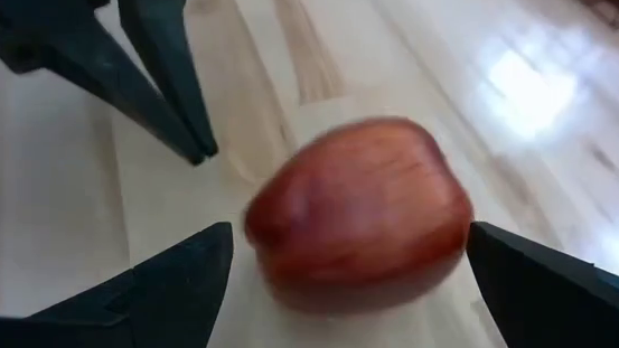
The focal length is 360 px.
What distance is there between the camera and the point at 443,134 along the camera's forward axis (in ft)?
0.68

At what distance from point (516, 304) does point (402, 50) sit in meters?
0.20

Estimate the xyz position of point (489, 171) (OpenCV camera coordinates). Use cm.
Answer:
(9.9, -0.1, 19.6)

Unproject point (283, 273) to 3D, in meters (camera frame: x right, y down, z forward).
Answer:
(-0.008, 0.030, 0.108)

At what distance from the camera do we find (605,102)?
23.5 centimetres

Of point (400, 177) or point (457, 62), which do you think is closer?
point (400, 177)

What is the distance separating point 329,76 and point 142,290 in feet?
0.60

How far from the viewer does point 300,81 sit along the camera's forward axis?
0.22 m

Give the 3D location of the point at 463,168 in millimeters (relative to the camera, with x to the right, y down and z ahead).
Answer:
(85, -3, 196)

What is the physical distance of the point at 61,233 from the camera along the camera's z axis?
15.8cm

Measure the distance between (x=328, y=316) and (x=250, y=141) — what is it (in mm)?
96

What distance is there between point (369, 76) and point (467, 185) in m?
0.09

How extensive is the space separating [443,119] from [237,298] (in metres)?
0.15

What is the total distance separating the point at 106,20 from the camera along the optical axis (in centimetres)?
23.3

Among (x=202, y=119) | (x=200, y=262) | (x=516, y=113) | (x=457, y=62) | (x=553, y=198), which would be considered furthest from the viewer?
(x=457, y=62)

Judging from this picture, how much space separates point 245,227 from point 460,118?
0.16 meters

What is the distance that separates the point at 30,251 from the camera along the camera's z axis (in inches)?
6.02

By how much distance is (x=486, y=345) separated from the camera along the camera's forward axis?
147 millimetres

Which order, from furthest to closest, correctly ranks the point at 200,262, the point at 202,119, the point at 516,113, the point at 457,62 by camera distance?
the point at 457,62 > the point at 516,113 > the point at 202,119 > the point at 200,262

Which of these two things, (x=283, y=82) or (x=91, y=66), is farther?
(x=283, y=82)

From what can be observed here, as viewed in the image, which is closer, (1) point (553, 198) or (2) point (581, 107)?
(1) point (553, 198)

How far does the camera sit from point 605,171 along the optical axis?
0.20m

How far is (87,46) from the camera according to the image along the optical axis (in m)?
0.12
